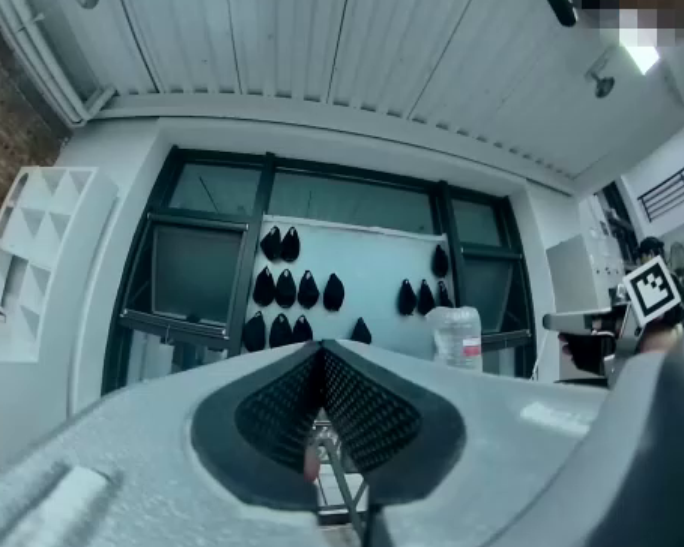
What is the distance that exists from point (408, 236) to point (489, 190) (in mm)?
1243

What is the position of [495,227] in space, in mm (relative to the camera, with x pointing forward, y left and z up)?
(2365, -1788, 465)

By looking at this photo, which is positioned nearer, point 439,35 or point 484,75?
point 439,35

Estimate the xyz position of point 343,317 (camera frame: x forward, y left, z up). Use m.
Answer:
(1.704, -0.012, -0.330)

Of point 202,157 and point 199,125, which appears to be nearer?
point 199,125

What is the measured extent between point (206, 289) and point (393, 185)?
1933mm

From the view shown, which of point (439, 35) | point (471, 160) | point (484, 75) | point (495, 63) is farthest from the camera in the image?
point (471, 160)

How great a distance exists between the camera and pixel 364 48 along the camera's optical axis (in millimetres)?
1084

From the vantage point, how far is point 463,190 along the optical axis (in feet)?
7.317

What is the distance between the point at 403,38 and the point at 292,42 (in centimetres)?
76.8

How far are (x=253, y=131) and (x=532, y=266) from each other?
296.0 cm

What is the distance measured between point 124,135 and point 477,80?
3.015 meters

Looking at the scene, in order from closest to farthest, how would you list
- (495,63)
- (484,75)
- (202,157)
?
1. (495,63)
2. (484,75)
3. (202,157)

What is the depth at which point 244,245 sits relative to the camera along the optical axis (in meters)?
1.534

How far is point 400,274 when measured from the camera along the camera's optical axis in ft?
6.149

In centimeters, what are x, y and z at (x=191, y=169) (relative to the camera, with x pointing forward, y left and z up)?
(174.2, 144.0, 95.6)

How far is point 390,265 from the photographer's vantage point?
187.1 cm

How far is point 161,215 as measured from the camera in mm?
1424

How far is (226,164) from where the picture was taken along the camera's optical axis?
1.792 meters

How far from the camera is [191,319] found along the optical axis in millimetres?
1610

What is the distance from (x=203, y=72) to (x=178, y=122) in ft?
1.574

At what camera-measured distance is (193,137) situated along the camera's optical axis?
1500 mm

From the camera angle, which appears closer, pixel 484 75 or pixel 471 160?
pixel 484 75
